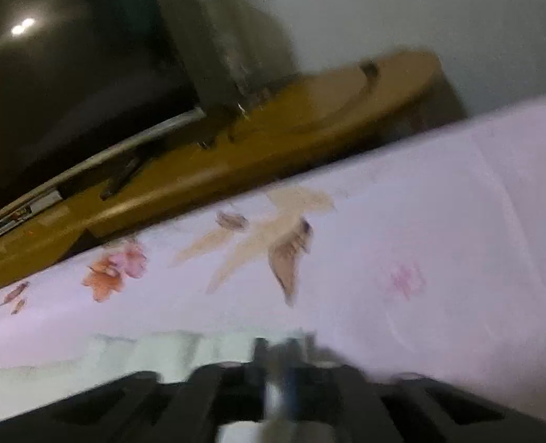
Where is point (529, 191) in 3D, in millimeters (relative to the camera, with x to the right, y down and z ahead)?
(173, -24, 222)

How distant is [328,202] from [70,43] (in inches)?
25.65

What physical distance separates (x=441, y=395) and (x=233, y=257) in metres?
0.204

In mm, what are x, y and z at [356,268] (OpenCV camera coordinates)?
(48, 27, 220)

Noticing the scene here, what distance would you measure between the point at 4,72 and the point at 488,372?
36.03 inches

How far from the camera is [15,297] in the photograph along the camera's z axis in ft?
1.129

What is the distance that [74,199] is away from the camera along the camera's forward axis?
0.796 metres

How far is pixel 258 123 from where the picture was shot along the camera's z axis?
742 mm

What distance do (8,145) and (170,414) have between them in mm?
902

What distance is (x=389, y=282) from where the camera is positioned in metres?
0.203

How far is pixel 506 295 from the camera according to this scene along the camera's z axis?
167 mm

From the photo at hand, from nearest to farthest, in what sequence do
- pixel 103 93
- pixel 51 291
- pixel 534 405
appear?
pixel 534 405 → pixel 51 291 → pixel 103 93

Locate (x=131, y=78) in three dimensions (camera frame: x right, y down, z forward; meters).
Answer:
(-0.271, -0.282, 0.683)

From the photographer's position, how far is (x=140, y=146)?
775mm

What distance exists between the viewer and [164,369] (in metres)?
0.196

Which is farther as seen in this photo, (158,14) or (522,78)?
(522,78)

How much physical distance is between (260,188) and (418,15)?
25.57 inches

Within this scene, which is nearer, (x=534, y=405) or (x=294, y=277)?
(x=534, y=405)

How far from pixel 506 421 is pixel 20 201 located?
0.996 m

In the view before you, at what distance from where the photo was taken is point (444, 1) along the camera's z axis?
81.4 centimetres

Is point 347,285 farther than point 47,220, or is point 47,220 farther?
point 47,220

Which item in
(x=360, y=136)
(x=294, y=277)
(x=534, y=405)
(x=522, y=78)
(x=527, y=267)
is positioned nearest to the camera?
(x=534, y=405)

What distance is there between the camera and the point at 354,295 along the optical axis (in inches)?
8.01
